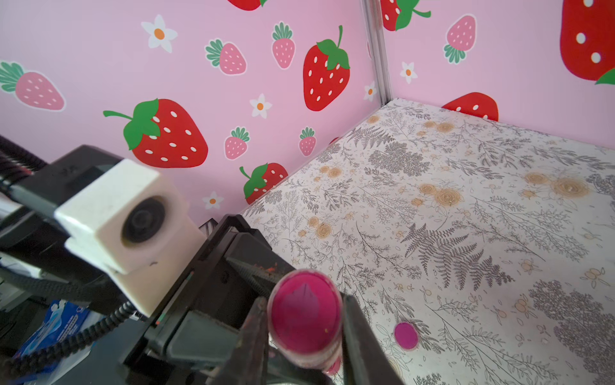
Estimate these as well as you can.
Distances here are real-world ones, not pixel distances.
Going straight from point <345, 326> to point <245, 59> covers 62 centimeters.
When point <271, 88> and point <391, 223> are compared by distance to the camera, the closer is point <391, 223>.
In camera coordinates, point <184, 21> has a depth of 46 centimeters.
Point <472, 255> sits 32 centimeters from the camera.
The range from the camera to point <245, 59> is 56 centimeters.
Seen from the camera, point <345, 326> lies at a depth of 8 centimeters.
